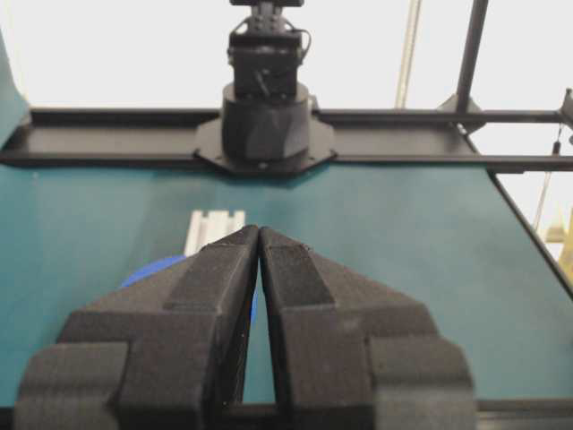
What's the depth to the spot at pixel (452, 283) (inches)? 24.1 in
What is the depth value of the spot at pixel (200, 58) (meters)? 1.150 m
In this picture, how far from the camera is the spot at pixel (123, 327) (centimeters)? 8.8 cm
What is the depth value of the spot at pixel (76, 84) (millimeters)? 1163 mm
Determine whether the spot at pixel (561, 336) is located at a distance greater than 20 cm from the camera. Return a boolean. true
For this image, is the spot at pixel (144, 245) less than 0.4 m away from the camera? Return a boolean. false
